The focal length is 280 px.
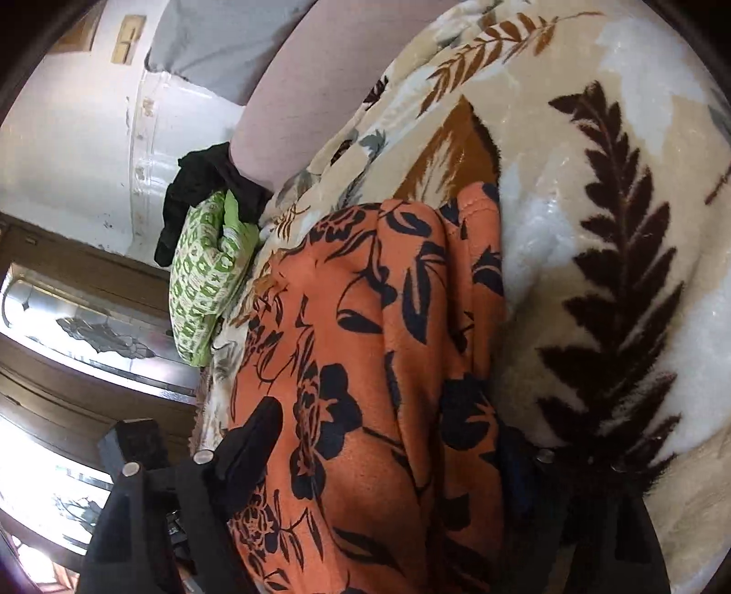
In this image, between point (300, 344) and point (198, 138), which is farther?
point (198, 138)

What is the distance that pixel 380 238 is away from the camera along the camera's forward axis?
0.342 ft

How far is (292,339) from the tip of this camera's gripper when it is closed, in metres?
0.07

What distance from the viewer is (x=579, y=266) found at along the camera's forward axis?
0.08 m

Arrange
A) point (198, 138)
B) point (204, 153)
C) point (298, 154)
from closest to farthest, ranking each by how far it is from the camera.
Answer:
point (298, 154) < point (204, 153) < point (198, 138)

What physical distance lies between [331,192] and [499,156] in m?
0.23

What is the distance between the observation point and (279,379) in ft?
0.51

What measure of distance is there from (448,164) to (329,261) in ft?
0.35

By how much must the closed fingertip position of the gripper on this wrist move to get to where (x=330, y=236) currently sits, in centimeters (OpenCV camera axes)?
(-2.1, -7.9, 0.7)

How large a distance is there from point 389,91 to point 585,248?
0.30 m

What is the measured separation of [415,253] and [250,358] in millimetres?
171

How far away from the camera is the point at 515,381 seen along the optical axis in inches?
3.72

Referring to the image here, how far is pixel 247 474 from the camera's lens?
0.07m

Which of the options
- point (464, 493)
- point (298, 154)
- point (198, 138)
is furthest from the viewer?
point (198, 138)

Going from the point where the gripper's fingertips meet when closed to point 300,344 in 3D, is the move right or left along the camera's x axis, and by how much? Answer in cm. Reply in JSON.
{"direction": "left", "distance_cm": 3.9}

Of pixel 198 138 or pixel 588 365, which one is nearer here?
pixel 588 365

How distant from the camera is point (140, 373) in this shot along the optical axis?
89.0 centimetres

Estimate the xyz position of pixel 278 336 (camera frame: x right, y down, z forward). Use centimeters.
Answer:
(-6.4, 1.1, 19.0)

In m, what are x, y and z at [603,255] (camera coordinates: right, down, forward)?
(0.084, -0.023, 0.073)

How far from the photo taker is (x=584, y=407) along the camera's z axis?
0.228 ft

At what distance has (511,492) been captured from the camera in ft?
0.21

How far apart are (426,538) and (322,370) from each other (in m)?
0.06

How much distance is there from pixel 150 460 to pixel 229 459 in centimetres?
19.9

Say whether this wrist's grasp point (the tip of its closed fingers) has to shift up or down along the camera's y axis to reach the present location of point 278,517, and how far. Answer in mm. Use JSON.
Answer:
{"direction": "down", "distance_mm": 69}

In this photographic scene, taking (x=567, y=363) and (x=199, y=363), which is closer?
(x=567, y=363)

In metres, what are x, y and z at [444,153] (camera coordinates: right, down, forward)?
(0.051, -0.113, 0.161)

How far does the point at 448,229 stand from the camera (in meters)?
0.11
